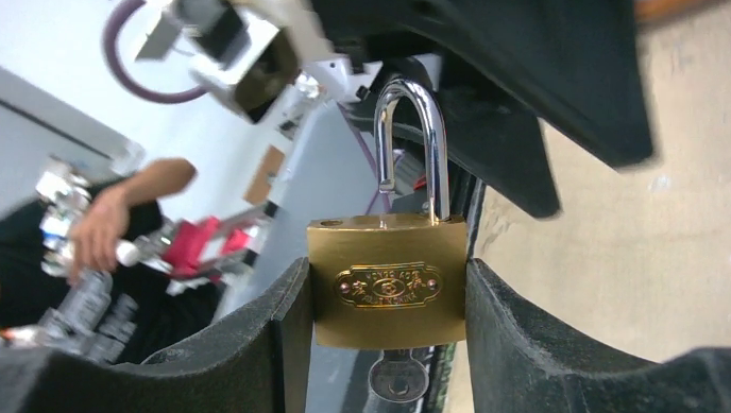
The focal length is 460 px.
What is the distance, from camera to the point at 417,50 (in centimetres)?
22.7

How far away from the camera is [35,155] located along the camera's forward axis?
2.44 metres

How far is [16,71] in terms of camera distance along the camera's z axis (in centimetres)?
237.3

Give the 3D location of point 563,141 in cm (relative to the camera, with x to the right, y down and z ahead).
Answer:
(19.8, -6.5, 44.9)

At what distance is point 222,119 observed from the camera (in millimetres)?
2919

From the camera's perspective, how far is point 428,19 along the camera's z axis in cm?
14.4

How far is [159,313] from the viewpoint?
43.09 inches

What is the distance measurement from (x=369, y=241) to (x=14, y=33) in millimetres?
2937

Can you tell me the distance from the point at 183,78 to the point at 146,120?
320 millimetres

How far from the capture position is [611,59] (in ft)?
0.44

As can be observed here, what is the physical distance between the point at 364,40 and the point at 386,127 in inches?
3.33

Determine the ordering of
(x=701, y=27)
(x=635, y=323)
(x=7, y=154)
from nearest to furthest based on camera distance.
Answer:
1. (x=635, y=323)
2. (x=701, y=27)
3. (x=7, y=154)

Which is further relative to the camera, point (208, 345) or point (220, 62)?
point (220, 62)

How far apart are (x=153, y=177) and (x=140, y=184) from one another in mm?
37

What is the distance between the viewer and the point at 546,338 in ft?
0.26

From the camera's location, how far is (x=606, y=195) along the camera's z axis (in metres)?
0.38

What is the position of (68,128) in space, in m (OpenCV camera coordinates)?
(-1.548, -0.403, 2.508)

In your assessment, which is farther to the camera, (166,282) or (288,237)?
(166,282)

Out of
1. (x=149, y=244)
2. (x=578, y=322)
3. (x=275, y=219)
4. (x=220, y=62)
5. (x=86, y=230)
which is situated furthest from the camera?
(x=149, y=244)

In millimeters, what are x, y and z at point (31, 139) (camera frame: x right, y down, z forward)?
(-1686, -337, 2436)

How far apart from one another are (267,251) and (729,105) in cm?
73.0

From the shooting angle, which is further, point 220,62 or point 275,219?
point 275,219

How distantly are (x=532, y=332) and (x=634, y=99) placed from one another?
90mm
